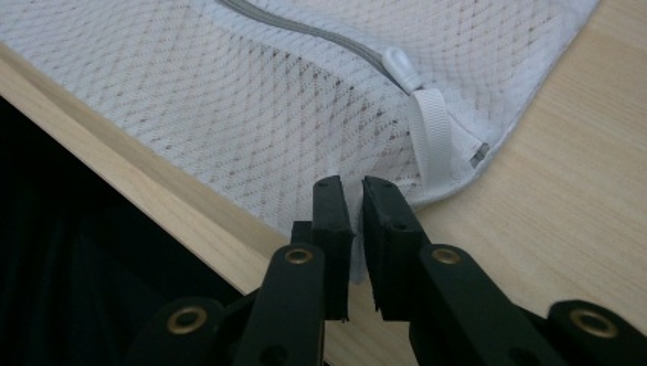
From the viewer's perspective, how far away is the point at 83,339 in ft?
0.571

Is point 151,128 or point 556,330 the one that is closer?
point 556,330

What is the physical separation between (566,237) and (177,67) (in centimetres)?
17.5

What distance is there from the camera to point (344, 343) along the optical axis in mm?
111

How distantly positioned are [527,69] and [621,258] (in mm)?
84

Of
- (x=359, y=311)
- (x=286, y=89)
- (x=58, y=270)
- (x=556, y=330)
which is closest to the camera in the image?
(x=556, y=330)

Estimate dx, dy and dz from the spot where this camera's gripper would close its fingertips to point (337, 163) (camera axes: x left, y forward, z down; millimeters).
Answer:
(4, 3, -13)

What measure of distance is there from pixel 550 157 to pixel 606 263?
0.141 ft

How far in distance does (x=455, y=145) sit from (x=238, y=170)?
8.5 centimetres

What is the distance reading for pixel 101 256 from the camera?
193mm

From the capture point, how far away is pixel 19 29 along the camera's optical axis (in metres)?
0.161

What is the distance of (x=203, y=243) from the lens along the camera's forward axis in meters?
0.123

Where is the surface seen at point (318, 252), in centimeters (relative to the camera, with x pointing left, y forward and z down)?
(0.1, 7.1, 1.5)

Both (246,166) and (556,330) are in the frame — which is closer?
(556,330)

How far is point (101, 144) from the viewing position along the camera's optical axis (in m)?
0.139

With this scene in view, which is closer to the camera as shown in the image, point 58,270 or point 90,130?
point 90,130

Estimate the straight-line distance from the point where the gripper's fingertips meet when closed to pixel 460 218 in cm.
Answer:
4.5

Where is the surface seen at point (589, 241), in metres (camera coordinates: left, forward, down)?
(-0.099, 0.122, 0.022)

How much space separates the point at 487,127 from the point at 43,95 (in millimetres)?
192

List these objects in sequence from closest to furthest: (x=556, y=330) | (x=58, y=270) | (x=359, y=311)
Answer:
(x=556, y=330) < (x=359, y=311) < (x=58, y=270)

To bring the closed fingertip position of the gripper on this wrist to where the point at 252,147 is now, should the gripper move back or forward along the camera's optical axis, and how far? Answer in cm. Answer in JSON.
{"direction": "forward", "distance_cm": 2.5}

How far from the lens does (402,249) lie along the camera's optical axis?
7.3 cm

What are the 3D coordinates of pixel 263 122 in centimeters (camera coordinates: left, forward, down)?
(2.5, 14.0, -2.5)

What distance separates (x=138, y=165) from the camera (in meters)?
0.135

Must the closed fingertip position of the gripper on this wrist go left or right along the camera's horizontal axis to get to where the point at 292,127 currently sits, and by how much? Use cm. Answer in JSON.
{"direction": "left", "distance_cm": 2.2}

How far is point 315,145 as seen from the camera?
128 mm

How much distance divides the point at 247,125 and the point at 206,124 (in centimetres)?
1.8
